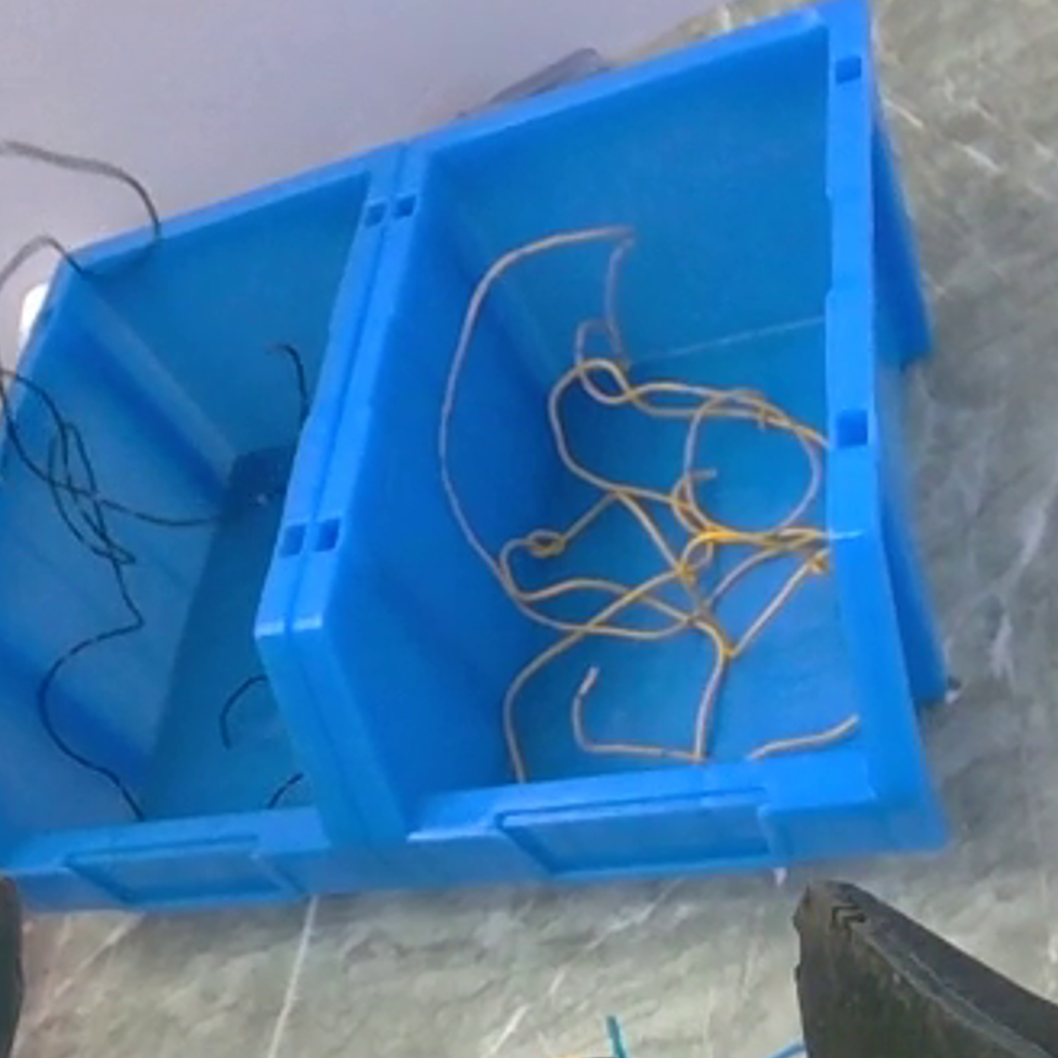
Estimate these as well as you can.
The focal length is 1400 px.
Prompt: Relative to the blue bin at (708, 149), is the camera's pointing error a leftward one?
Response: yes

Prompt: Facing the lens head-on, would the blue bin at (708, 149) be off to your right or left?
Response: left

